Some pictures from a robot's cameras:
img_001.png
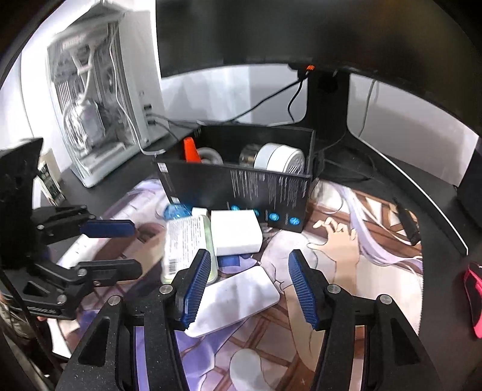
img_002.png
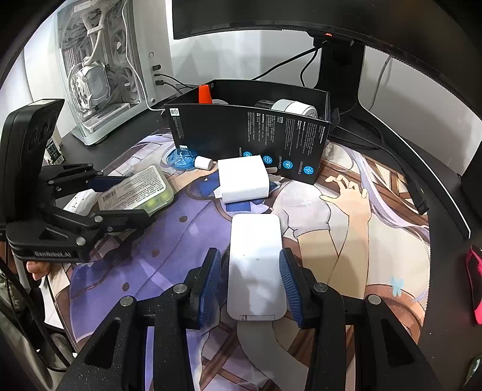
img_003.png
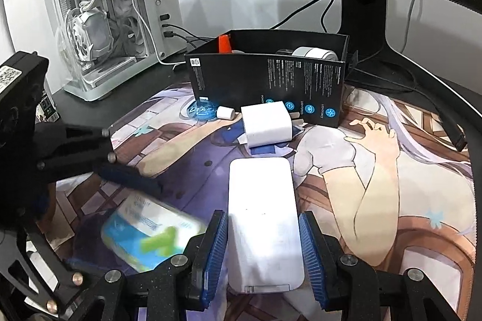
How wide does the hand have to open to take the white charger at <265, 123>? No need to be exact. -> 42 millimetres
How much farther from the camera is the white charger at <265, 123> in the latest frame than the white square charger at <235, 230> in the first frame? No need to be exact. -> 30 millimetres
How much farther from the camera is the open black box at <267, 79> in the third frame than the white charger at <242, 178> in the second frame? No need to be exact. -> 61 millimetres
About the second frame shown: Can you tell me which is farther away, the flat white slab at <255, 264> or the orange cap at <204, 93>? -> the orange cap
